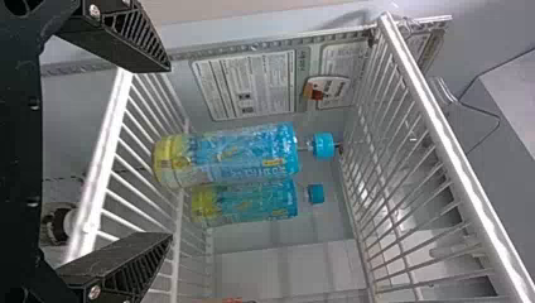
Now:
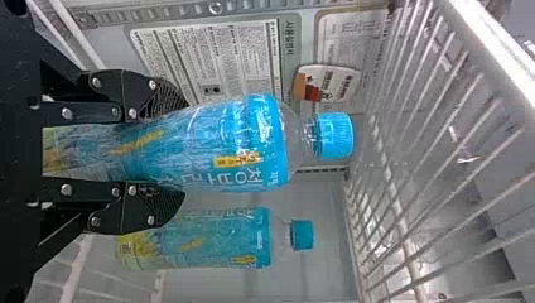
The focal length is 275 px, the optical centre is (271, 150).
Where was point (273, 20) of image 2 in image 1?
[292, 51]
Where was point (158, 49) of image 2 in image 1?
[210, 72]
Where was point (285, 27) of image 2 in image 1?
[300, 54]
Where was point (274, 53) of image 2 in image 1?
[291, 70]
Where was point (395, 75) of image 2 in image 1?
[374, 84]
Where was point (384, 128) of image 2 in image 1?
[368, 117]
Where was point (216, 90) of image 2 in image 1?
[247, 96]
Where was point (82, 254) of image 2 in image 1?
[179, 215]
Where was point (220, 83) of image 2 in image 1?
[251, 92]
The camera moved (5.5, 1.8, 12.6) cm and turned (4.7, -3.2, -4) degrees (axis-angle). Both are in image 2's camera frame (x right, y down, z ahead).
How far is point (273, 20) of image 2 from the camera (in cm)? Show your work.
In image 1: (292, 51)
Lens distortion: small
Without the rotation = (292, 51) rotated by (-4.7, 3.2, 4) degrees = (313, 77)
Disparity in y = 77 - 20 = 57 px
Pixels from centre = 77 - 150 = -73 px
Depth = (focal length * move down - pixels from centre * move ahead) / disparity = (275 * 1.8 - (-73) * 12.6) / 57 = (495 - (-919.8)) / 57 = 1414.8 / 57 = 24.8 cm
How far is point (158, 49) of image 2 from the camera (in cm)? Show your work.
In image 1: (210, 72)
Lens distortion: small
Without the rotation = (210, 72) rotated by (-4.7, 3.2, 4) degrees = (232, 93)
Disparity in x = 232 - 158 = 74 px
Pixels from centre = 232 - 271 = -39 px
Depth = (focal length * move right - pixels from centre * move ahead) / disparity = (275 * 5.5 - (-39) * 12.6) / 74 = (1512.5 - (-491.4)) / 74 = 2003.9 / 74 = 27.1 cm
